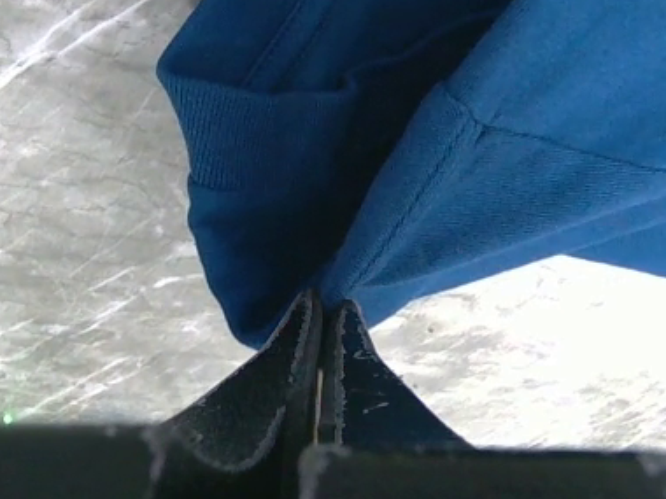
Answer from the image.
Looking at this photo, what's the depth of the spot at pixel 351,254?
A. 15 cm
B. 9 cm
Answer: A
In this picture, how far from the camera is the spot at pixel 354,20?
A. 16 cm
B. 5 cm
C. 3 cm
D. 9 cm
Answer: A
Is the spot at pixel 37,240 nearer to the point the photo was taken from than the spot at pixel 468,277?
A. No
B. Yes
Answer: B
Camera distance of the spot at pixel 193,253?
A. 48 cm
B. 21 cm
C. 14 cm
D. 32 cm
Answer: B
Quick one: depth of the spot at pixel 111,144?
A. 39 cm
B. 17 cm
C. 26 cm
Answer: B
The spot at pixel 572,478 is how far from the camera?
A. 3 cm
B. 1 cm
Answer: A
